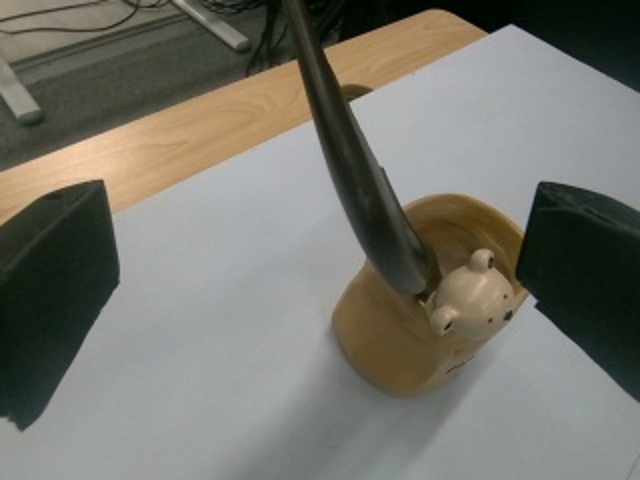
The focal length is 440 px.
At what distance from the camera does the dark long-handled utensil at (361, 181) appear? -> 7.0 cm
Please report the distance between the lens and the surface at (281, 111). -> 39.7 cm
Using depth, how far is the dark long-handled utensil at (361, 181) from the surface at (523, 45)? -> 53.0 cm
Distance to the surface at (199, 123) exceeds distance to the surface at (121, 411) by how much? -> 16.5 cm
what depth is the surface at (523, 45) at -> 50.4 cm
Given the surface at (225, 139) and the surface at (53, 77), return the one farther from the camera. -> the surface at (53, 77)
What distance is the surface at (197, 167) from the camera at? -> 33.8 cm
